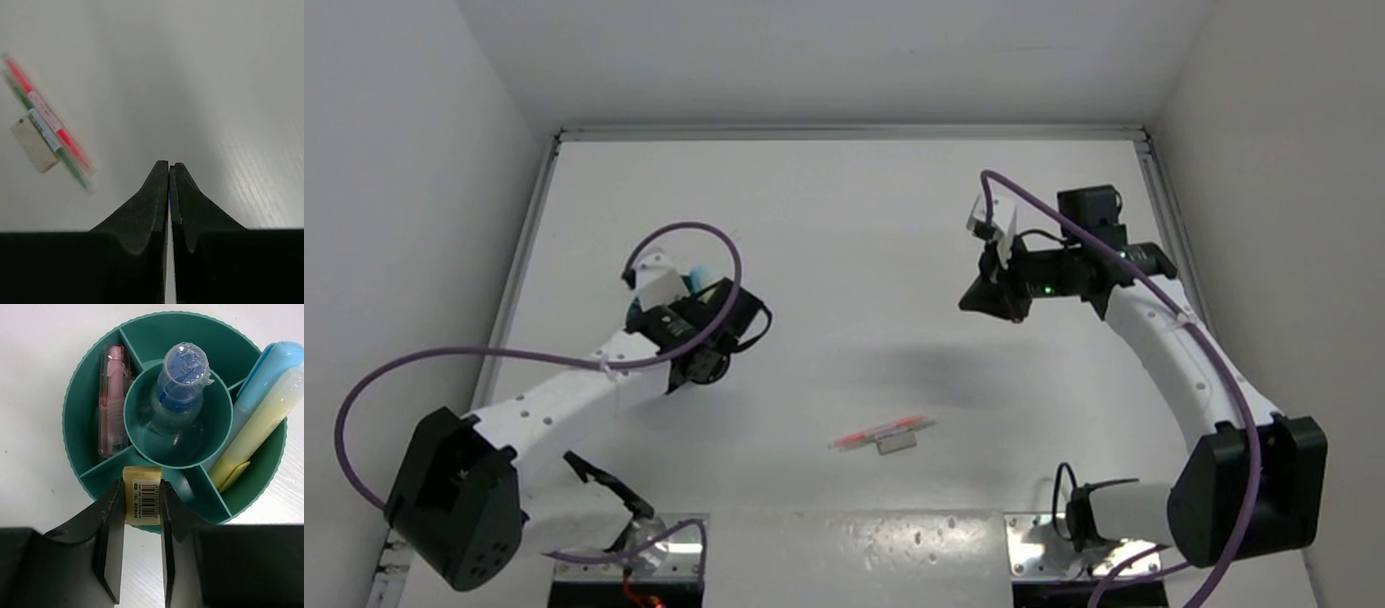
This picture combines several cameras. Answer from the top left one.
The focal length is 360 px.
**Question:** How far does the beige tag at column 36, row 146 lie from the point of view of this shot?
**Answer:** ~13.4 inches

**Question:** How far do the fingertips need to slide left or right to match up with the beige tag at column 36, row 146?
**Answer:** Left by 5.1 inches

